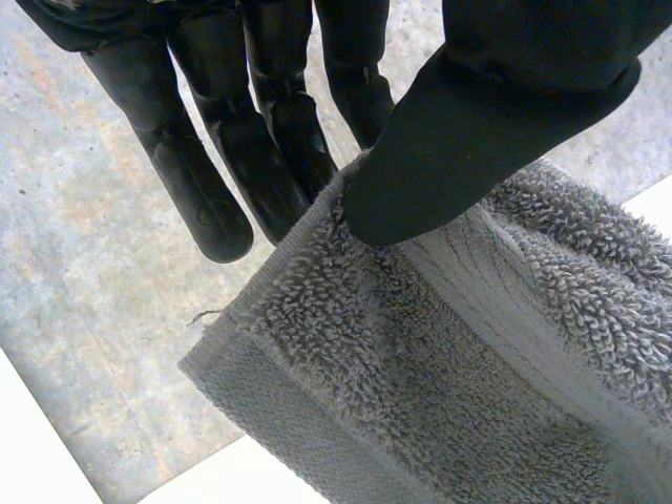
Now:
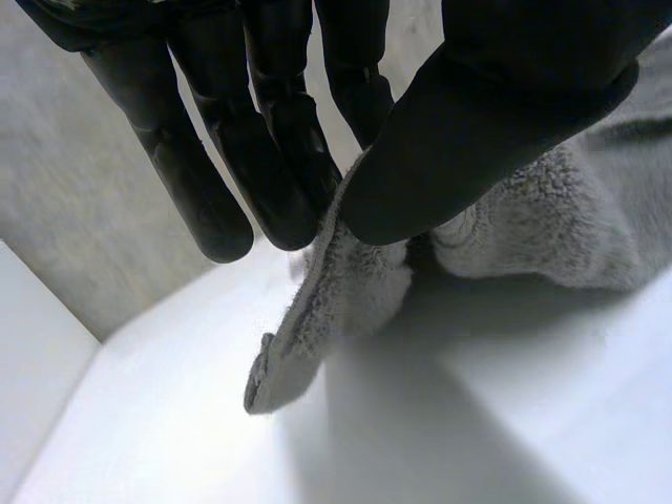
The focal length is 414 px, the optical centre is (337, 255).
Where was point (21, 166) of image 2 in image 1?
[73, 336]
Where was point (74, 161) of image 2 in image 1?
[121, 332]
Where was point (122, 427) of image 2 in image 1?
out of view
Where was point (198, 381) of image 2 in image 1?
out of view
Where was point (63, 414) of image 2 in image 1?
out of view
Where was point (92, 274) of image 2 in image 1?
[119, 442]
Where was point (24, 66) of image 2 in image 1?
[95, 251]
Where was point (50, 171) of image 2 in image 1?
[99, 341]
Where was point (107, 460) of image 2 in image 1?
out of view
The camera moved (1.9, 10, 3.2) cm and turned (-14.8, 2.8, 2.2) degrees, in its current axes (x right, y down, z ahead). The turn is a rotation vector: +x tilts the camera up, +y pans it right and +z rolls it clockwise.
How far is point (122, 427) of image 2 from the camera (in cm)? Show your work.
Same point in image 1: out of view, so can't triangulate
Depth by eye ≈ 36.4 cm
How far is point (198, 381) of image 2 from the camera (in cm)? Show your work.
Same point in image 1: out of view, so can't triangulate
Depth by eye ≈ 36.4 cm
